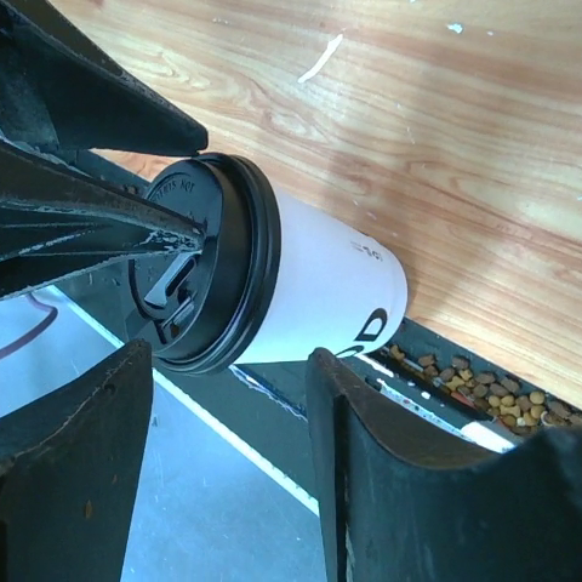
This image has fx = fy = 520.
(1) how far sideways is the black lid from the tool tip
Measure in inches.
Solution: Left: 0.4 inches.
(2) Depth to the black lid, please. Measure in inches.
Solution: 6.9 inches.
